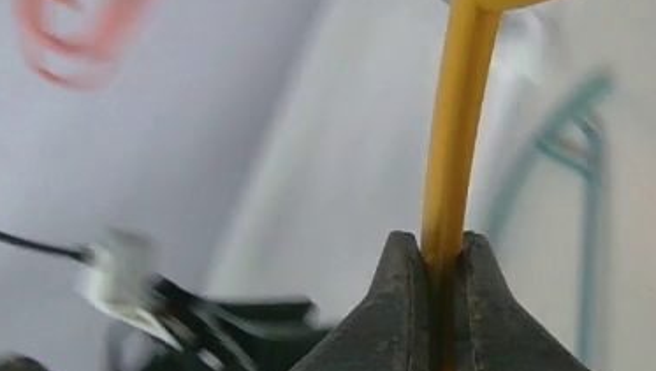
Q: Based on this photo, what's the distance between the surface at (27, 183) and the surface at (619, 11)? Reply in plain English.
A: It comes to 0.607 meters.
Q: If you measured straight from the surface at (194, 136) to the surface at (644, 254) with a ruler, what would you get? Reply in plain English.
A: roughly 0.581 meters
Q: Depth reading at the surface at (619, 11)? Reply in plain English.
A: I'd say 0.540 meters.
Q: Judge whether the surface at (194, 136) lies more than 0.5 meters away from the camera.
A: yep
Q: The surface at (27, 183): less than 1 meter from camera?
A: yep
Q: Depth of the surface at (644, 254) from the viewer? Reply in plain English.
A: It's roughly 0.458 meters from the lens.
